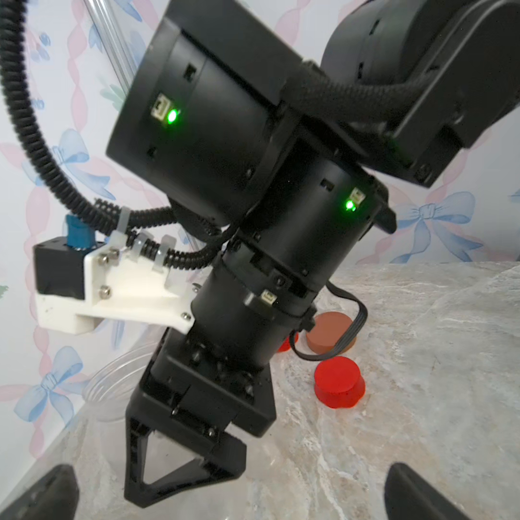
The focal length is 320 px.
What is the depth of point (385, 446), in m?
0.40
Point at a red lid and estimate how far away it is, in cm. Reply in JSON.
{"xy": [339, 380], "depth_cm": 45.6}
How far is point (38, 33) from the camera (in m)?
0.58
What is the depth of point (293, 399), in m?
0.49
